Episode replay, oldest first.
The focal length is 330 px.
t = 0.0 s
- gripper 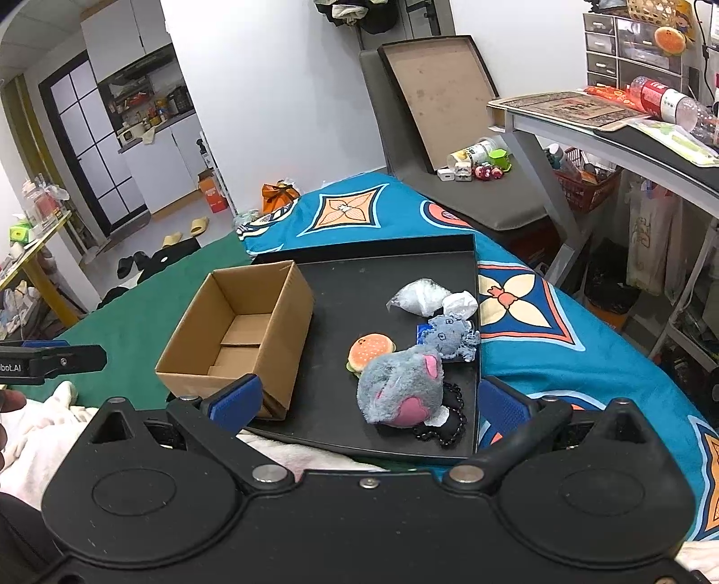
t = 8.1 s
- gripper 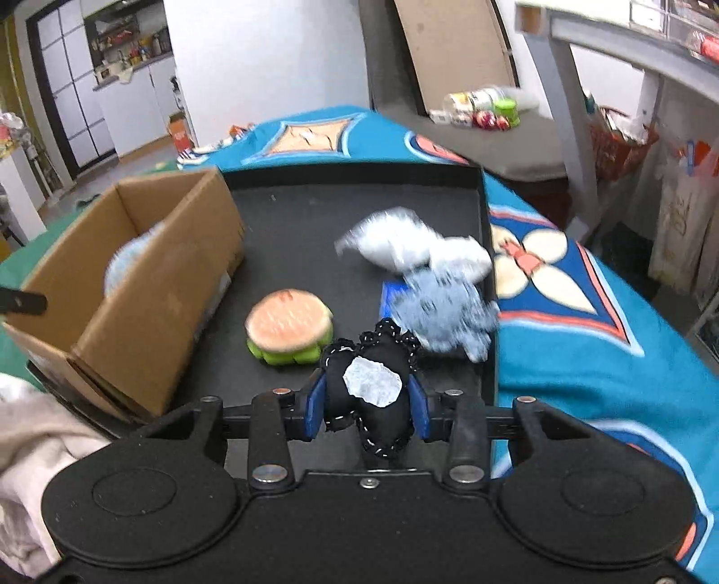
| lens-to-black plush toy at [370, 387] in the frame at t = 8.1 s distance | 4.8 in |
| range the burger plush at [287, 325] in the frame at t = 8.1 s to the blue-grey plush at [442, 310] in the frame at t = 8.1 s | 4.0 in |
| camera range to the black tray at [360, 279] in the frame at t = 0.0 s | 21.6 in |
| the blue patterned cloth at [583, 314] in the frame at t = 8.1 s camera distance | 9.1 in |
